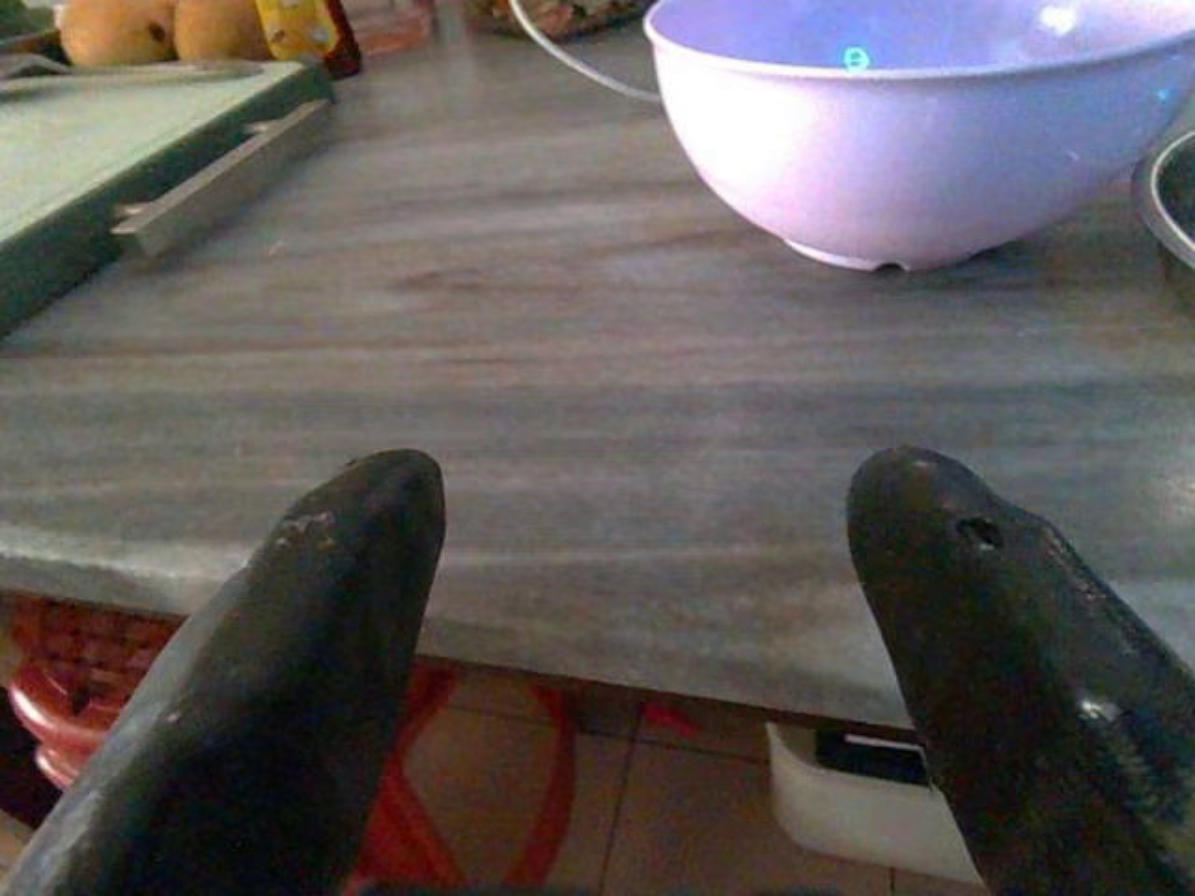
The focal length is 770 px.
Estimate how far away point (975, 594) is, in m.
0.069
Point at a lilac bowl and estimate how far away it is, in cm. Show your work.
Location: (895, 131)
Edge pixels: (676, 135), (1158, 135)
Size in the image = 1158 - 676 = 482 px
Real size ~ 10.6 cm
Depth = focal length * real size / size in the image = 770 * 10.6 / 482 = 16.9 cm
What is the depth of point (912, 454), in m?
0.094
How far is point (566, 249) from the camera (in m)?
0.240
